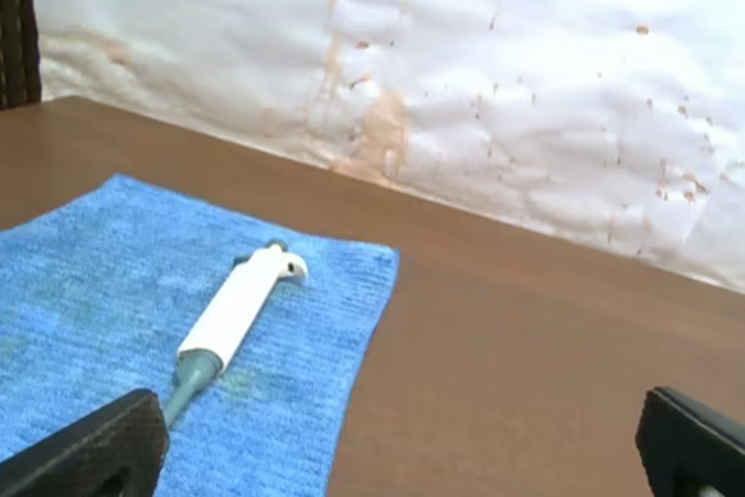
### How deep is the blue cloth at <57, 311> relative to the fingertips, in the gripper's pointing direction (cm)? Reply in plain English.
Depth-wise, along the approach, the blue cloth at <57, 311> lies in front of the fingers by 18.2 centimeters.

### Say whether the arm needs to shift left or right to align with the blue cloth at <57, 311>. Reply in plain English.
Relative to the end effector, the blue cloth at <57, 311> falls on the left.

